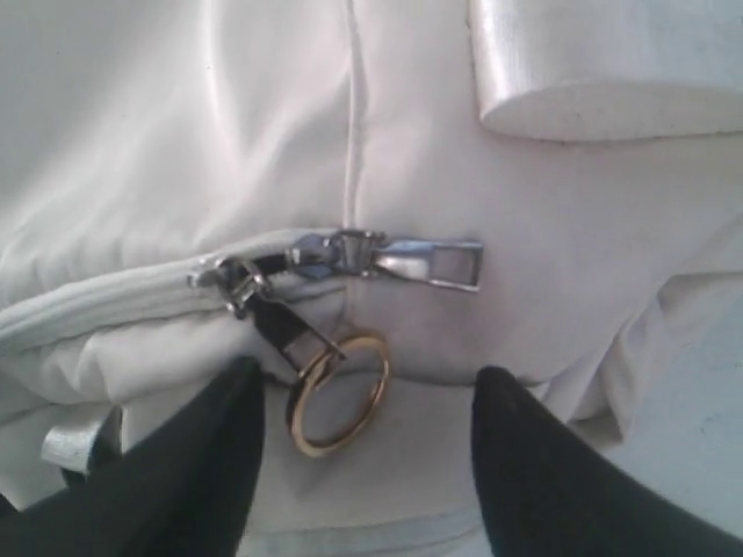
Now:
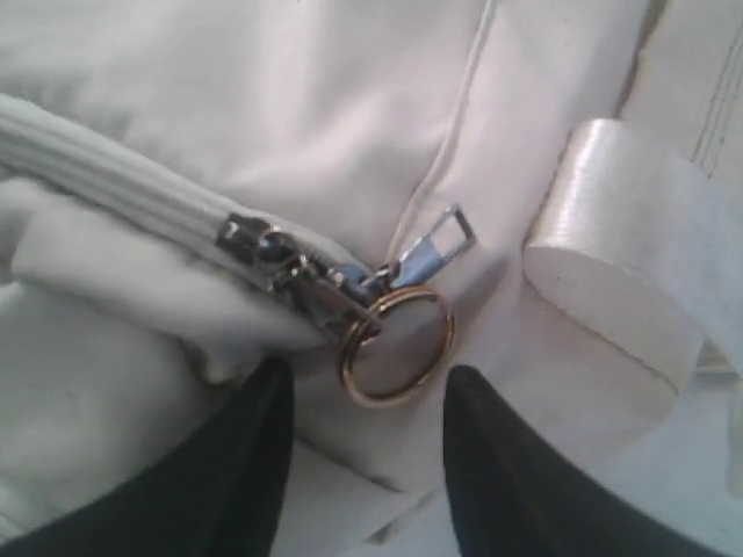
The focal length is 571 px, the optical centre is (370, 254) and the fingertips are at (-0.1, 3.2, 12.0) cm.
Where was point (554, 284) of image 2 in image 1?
[576, 123]
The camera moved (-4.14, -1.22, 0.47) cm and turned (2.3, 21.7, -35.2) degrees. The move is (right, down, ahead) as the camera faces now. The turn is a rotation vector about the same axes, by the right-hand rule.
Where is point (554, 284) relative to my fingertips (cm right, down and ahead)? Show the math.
Same point in image 1: (576, 123)
Lens distortion: small
With the camera's turn undone = (576, 123) rotated by (-2.3, -21.7, 35.2) degrees = (391, 224)
Parallax in x = 391 - 554 = -163 px
Pixels from centre = 391 - 370 = 21 px
Depth = (focal length * move right - pixels from centre * move ahead) / parallax = (571 * (-4.14) - 21 * 0.47) / (-163) = (-2363.94 - 9.87) / (-163) = -2373.81 / (-163) = 14.6 cm
Right of the camera = (x - centre x) * depth / focal length = (554 - 370) * 14.6 / 571 = 4.7 cm
Down from the camera = (y - centre y) * depth / focal length = (284 - 254) * 14.6 / 571 = 0.8 cm
Offset = (right, down, depth) - fingertips = (4.7, 0.8, 14.6) - (-0.1, 3.2, 12.0) = (4.8, -2.4, 2.6) cm
If I closed now, would that point be between the fingertips? no
